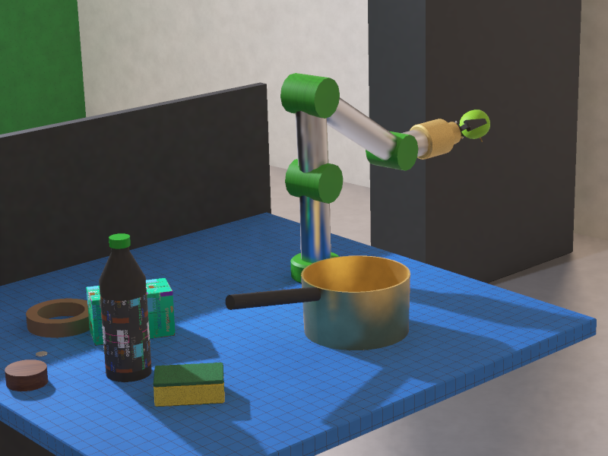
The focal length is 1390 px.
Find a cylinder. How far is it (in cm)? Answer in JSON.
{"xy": [26, 375], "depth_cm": 200.1}
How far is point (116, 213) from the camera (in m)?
2.566
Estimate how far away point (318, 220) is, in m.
2.378
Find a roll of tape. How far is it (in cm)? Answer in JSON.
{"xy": [58, 326], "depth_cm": 219.4}
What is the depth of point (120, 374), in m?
2.026
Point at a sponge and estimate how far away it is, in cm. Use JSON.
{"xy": [188, 384], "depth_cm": 193.6}
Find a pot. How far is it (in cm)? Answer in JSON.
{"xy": [343, 309], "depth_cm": 210.0}
